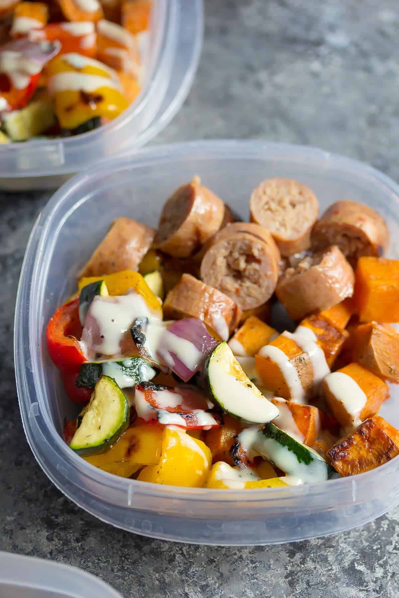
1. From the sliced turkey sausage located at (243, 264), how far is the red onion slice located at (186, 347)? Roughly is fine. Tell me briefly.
About 4 cm apart.
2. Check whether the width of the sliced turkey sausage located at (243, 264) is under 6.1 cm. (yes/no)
yes
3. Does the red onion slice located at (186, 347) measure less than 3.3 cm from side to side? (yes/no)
yes
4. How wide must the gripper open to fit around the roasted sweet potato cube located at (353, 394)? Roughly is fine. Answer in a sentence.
It's about 2 cm across.
